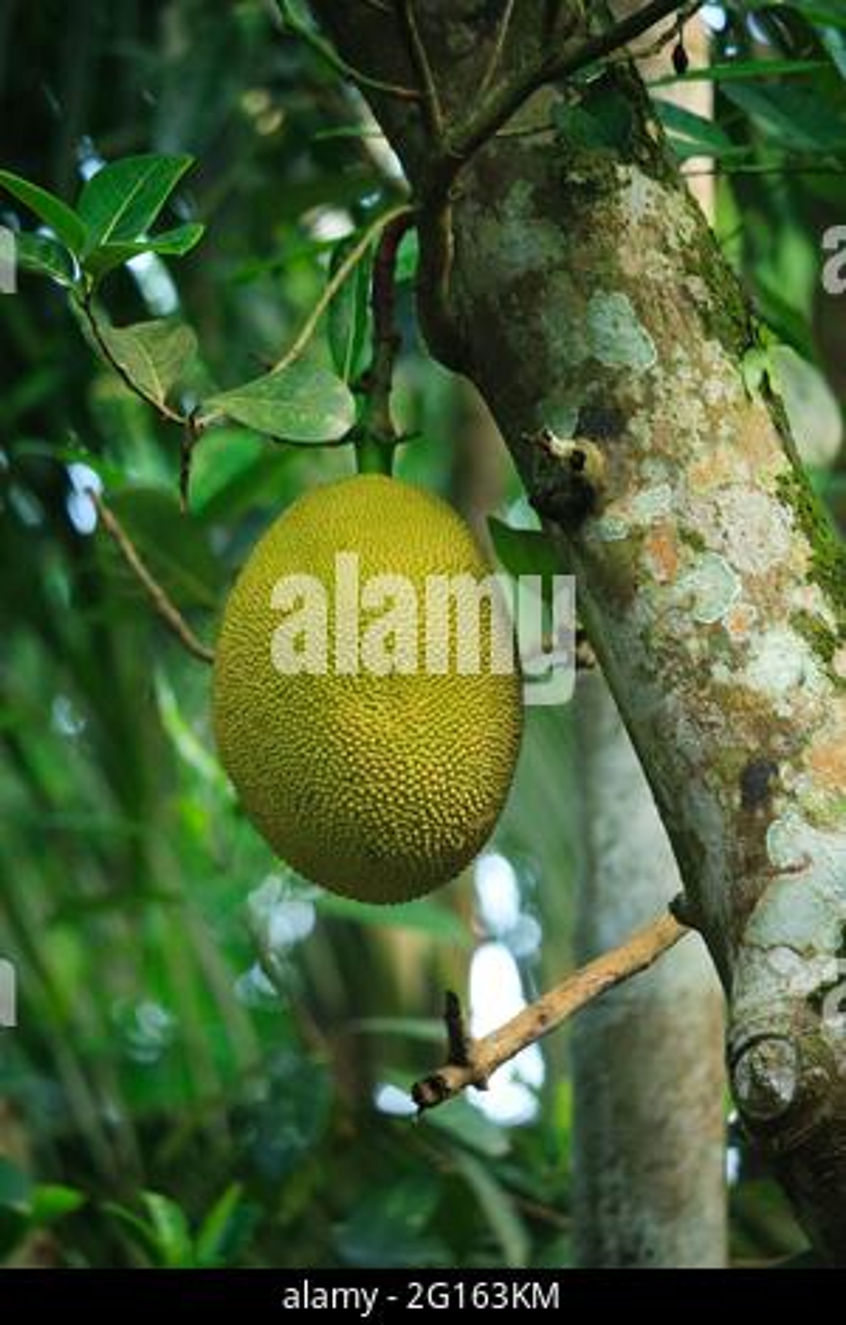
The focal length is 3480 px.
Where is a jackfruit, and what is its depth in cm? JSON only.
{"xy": [368, 689], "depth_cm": 287.4}
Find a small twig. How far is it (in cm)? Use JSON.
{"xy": [548, 1010], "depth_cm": 275.5}
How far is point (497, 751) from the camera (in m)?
2.91
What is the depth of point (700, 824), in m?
2.62
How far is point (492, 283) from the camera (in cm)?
280.9
